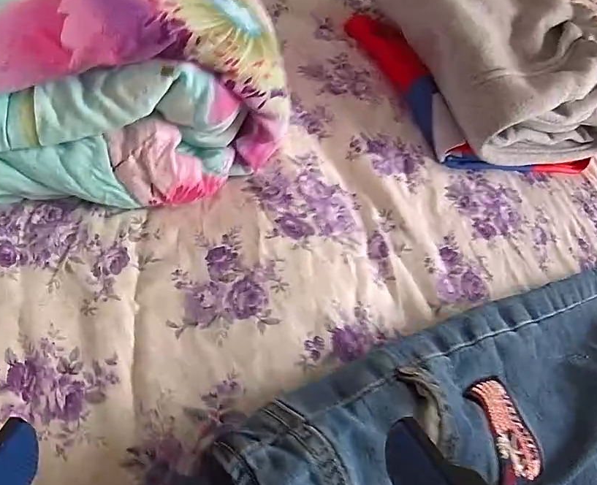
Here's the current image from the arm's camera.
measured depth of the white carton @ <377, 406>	Not visible
estimated depth of the point at <544, 290>	0.27 m
range to the folded floral blanket @ <10, 63>	0.17 m
